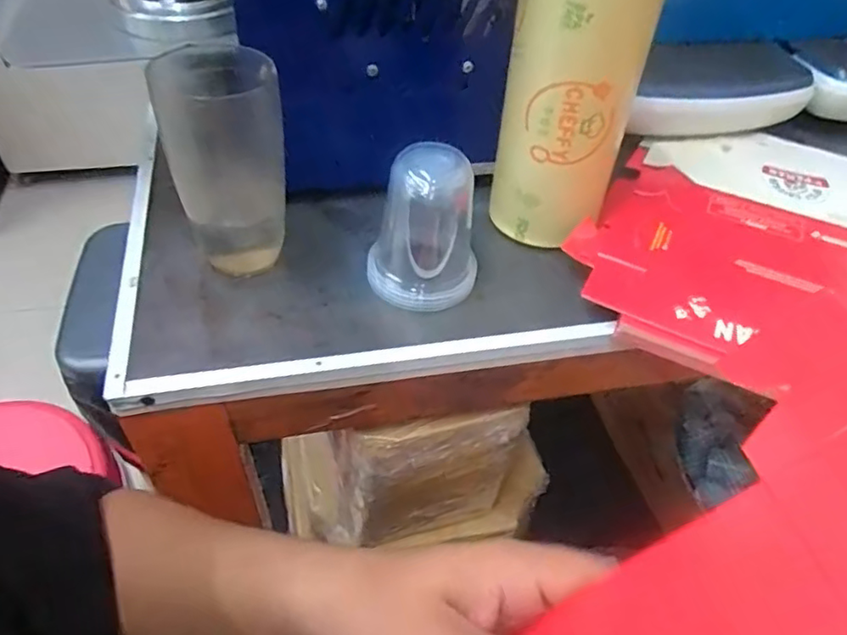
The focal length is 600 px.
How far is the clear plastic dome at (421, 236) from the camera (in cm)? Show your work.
Endpoints: (421, 141), (421, 311)
Physical size ≈ 13.4 cm
Size in the image = 311 − 141 = 170 px
Distance from the camera = focal length × physical size / size in the image = 600 × 13.4 / 170 = 47.3 cm
